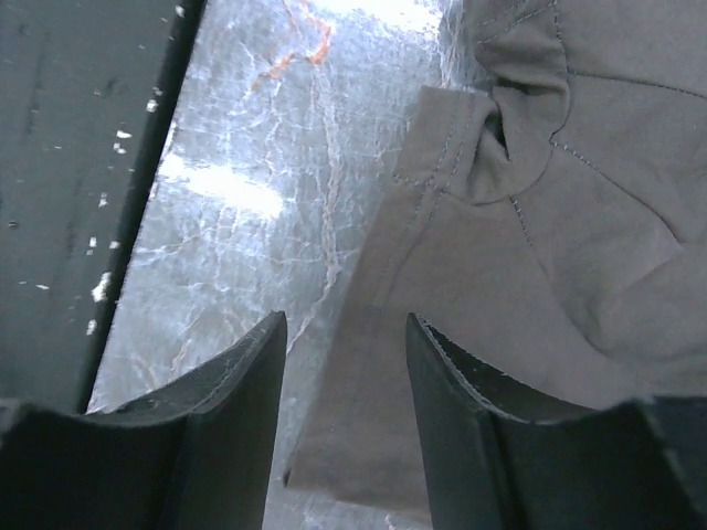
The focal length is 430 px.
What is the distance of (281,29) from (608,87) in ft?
0.352

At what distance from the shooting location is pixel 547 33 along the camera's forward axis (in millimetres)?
129

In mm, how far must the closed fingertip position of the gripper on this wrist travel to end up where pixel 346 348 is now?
28

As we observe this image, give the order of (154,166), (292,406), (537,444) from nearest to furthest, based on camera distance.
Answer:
(537,444), (154,166), (292,406)

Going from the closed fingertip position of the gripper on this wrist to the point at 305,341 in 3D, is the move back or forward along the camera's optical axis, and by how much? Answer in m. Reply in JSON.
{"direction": "forward", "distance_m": 0.024}

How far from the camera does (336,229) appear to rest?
16.1 centimetres

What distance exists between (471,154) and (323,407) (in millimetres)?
116

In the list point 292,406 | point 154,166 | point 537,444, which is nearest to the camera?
point 537,444

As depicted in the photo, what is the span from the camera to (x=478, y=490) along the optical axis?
68 mm

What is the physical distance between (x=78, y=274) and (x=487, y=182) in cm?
15.5

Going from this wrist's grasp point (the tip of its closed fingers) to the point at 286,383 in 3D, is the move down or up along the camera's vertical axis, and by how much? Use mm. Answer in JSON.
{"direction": "down", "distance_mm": 28}

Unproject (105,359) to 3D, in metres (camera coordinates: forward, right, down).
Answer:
(0.175, -0.101, 0.038)

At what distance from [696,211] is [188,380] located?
16.9cm

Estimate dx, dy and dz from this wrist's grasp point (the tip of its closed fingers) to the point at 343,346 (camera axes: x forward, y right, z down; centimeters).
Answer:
(2.4, -0.1, 1.1)

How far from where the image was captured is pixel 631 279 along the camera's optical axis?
0.151 m

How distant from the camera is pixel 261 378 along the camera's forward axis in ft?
0.351

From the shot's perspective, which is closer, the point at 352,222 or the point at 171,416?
the point at 171,416

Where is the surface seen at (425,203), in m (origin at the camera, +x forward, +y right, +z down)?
(0.144, 0.025, -0.021)

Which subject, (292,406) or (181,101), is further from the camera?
(292,406)

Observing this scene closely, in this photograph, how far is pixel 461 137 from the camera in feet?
0.446

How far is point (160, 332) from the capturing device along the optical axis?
0.566 feet

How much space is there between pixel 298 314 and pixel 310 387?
0.032m

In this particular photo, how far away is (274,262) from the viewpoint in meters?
0.165

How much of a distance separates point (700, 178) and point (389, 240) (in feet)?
0.350

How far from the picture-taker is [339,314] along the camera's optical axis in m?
0.170

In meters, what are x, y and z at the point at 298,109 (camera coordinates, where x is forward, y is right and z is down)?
(0.150, -0.018, -0.054)

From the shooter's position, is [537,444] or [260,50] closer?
[537,444]
